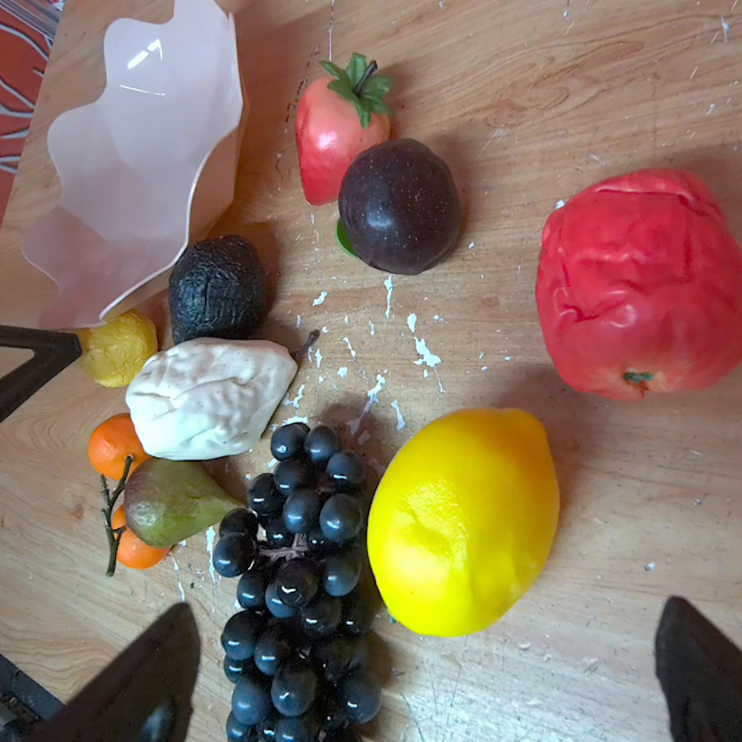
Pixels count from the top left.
Pushing the red wrinkled fruit at <639, 270> to the smooth yellow lemon at <117, 345> moves it, in depth from the camera, farther
the large lemon at <468, 499> is the destination; in depth from the camera, the smooth yellow lemon at <117, 345> goes closer
The sideways direction that takes the gripper away from the large lemon at <468, 499> is left.
In the image, the sideways direction toward the smooth yellow lemon at <117, 345> for the gripper is left.
Since the large lemon at <468, 499> won't move, the red wrinkled fruit at <639, 270> must go to the left in the image to meet it.
